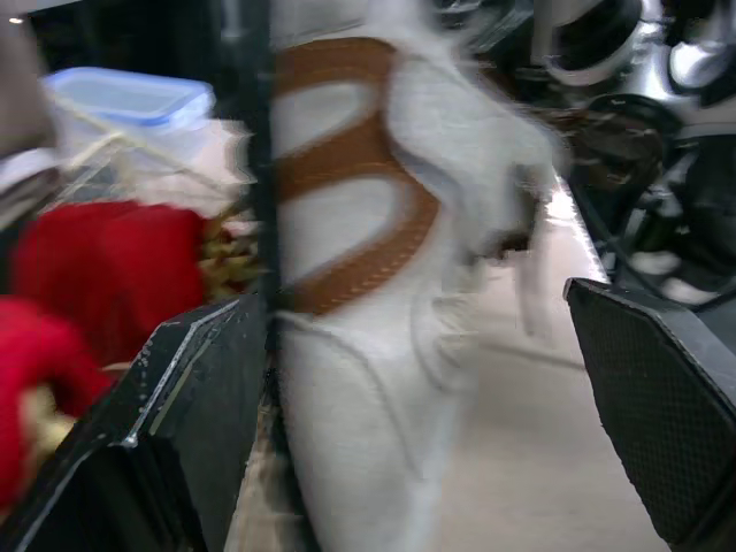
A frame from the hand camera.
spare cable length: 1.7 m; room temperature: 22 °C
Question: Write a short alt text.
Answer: A pale sneaker with a curving brown stripe seen close up between two black gripper fingers.

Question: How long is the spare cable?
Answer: 1.7 m

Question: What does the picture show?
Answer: A blurry close-up of a white shoe with brown trim in front of black gripper fingers, with red items and a clear blue-rimmed container on the left and dark objects at the upper right.

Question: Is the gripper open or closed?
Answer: It's open.

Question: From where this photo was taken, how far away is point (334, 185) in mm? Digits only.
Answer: 99

